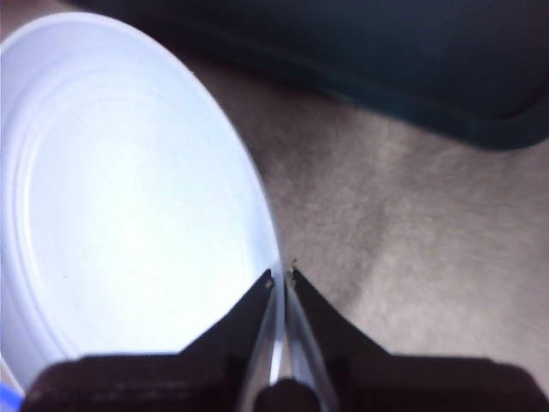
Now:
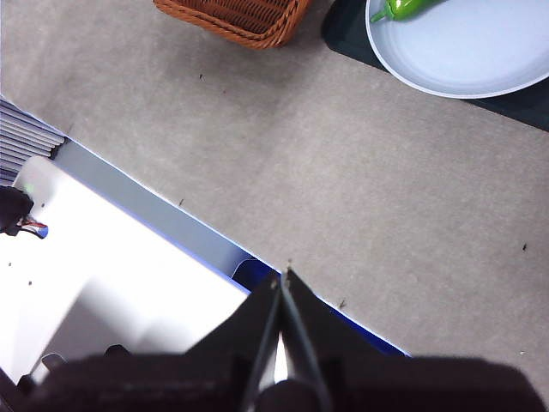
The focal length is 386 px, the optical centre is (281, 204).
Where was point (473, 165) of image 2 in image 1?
[344, 228]
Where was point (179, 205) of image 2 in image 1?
out of view
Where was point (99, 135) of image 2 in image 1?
out of view
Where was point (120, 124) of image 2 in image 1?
out of view
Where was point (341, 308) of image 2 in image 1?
out of view
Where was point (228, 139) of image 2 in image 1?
out of view
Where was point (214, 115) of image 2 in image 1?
out of view
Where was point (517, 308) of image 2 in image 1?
out of view
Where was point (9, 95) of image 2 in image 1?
out of view
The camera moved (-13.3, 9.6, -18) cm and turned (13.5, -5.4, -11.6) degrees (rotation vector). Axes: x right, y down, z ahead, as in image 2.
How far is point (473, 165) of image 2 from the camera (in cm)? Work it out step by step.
In image 1: (344, 228)
Lens distortion: small
Without the rotation = (344, 228) rotated by (-13.5, 5.4, 11.6) degrees = (370, 341)
Disparity in y = 341 - 165 = 176 px
Pixels from centre = 341 - 204 = 137 px
Depth = (focal length * move down - pixels from centre * move ahead) / disparity = (386 * 9.6 - 137 * (-18)) / 176 = (3705.6 - (-2466)) / 176 = 6171.6 / 176 = 35.1 cm
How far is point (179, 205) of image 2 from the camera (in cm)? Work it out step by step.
In image 1: out of view, so can't triangulate
Estimated depth ≈ 45.7 cm
